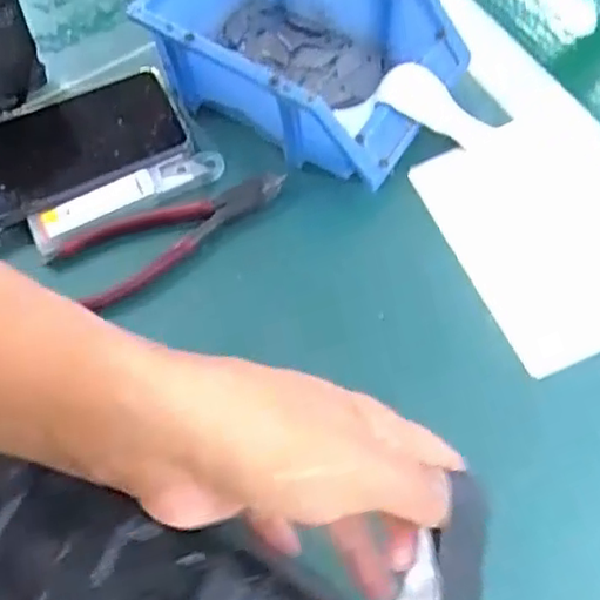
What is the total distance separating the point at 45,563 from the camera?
31.4 centimetres

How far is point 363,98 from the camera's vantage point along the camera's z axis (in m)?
0.506

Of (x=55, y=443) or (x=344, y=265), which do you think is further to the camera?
(x=344, y=265)

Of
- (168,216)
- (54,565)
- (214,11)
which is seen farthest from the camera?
(214,11)

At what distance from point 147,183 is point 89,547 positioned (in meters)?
0.247

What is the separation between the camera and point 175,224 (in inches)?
18.74

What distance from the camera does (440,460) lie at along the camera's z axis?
10.85 inches

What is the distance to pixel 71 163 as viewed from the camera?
49.4 cm

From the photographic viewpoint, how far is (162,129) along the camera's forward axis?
495 millimetres

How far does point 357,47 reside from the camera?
0.531 m

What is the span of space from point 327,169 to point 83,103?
17.6 centimetres

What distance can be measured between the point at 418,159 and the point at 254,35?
0.545 feet

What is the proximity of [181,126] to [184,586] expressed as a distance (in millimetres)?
301

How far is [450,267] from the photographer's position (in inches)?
17.70

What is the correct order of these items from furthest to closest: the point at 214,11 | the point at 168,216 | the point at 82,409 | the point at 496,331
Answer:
the point at 214,11, the point at 168,216, the point at 496,331, the point at 82,409

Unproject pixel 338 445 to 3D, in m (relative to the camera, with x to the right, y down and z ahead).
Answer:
(0.012, 0.044, 0.237)

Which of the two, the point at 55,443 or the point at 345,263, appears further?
the point at 345,263

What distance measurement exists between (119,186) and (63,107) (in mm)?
77

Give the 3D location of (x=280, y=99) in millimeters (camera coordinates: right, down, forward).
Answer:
(-11, -115, 433)

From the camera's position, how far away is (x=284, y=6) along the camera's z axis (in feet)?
1.815

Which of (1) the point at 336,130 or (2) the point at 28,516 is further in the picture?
(1) the point at 336,130

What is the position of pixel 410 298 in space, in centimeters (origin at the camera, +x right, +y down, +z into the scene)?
(6.3, -0.1, 44.4)

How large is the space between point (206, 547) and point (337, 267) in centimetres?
19.6
